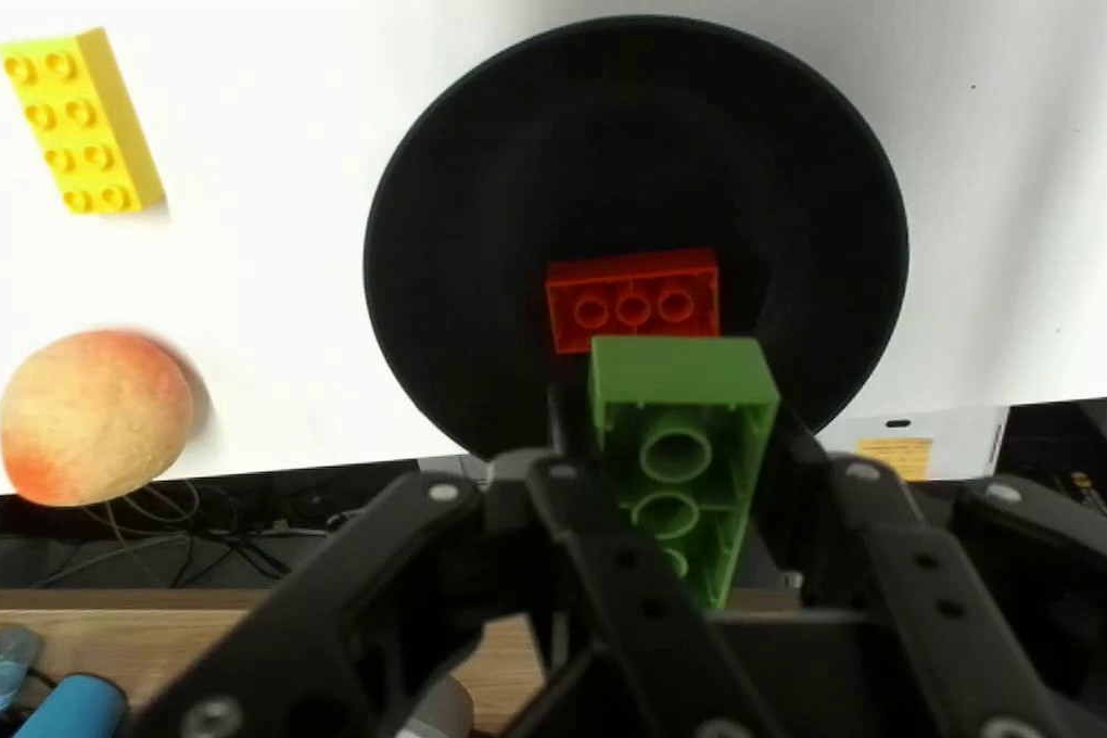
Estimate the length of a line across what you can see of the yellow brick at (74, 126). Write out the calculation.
Actual size ≈ 3.7 cm
Edge pixels: (37, 141), (132, 105)
Apparent size = √((132 - 37)² + (141 - 105)²) = 102 px
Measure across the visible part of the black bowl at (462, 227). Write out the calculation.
Actual size ≈ 16.4 cm
Edge pixels: (364, 255), (903, 205)
Apparent size = √((903 - 364)² + (255 - 205)²) = 541 px
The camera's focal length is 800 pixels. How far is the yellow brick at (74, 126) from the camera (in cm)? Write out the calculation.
Depth = focal length · actual size / apparent size = 800 · 3.7 / 102 = 29.0 cm
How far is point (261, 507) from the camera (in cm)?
163.4
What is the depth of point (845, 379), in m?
0.272
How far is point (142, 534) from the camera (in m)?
1.700
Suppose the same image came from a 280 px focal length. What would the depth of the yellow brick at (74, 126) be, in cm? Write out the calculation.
Depth = focal length · actual size / apparent size = 280 · 3.7 / 102 = 10.2 cm
